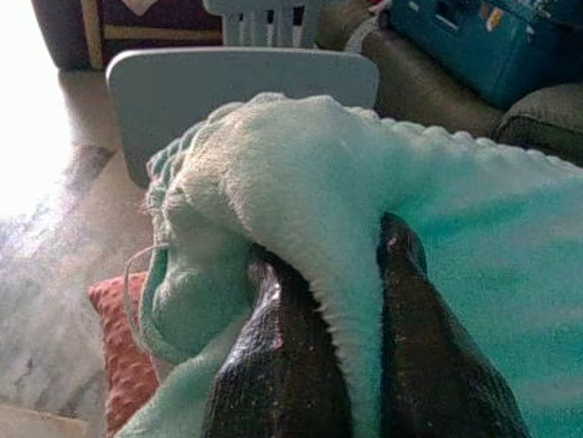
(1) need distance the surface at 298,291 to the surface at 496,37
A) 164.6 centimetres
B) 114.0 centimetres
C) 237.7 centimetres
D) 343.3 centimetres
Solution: B) 114.0 centimetres
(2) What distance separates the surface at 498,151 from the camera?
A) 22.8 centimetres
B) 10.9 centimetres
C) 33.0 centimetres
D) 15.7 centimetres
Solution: D) 15.7 centimetres
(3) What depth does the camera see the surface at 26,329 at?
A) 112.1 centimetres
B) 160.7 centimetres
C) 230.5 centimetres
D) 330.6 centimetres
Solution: A) 112.1 centimetres
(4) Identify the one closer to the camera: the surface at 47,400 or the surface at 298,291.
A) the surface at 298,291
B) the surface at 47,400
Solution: A) the surface at 298,291
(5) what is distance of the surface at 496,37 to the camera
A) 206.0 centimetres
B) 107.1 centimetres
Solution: B) 107.1 centimetres
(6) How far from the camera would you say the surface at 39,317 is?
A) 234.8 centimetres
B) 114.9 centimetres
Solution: B) 114.9 centimetres
